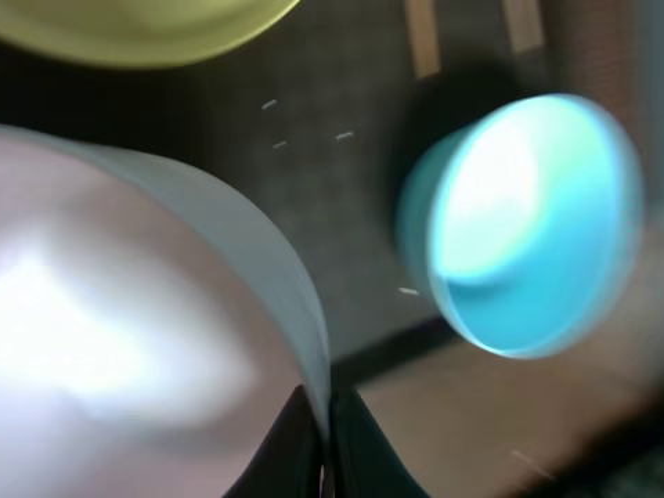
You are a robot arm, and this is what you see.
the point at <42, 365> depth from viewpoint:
125 mm
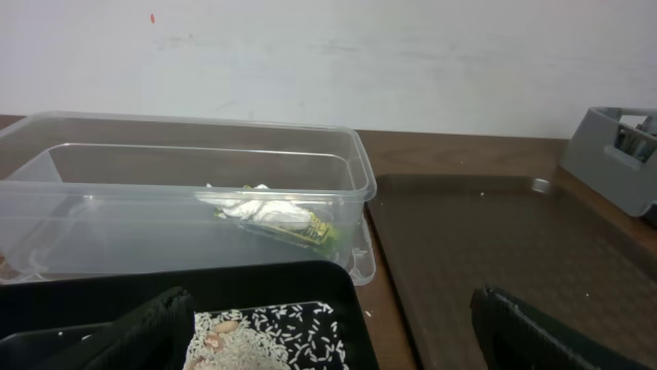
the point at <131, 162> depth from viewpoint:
356 mm
